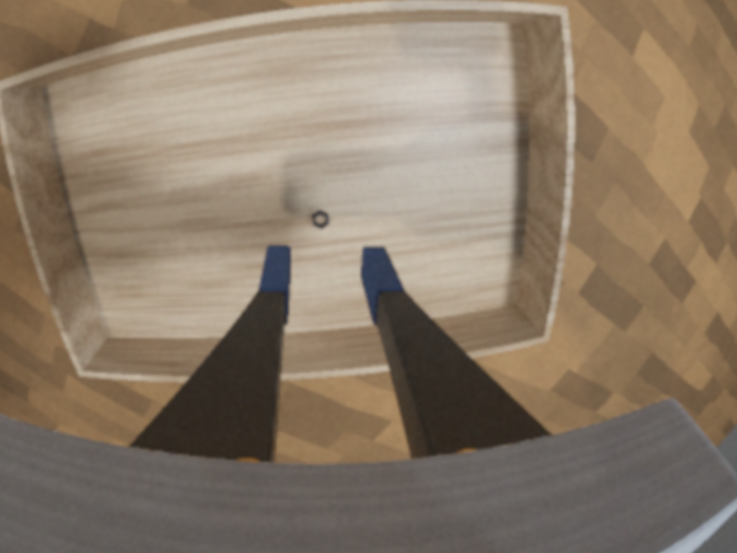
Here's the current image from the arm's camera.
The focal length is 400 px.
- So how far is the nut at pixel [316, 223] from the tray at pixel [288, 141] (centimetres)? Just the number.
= 5.0
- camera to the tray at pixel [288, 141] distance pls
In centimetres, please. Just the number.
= 20.9
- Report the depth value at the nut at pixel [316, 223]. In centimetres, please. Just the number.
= 22.8
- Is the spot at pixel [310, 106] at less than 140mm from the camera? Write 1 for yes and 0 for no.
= 0
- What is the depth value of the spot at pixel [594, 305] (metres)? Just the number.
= 0.301
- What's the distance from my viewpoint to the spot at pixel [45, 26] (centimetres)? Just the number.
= 15.1
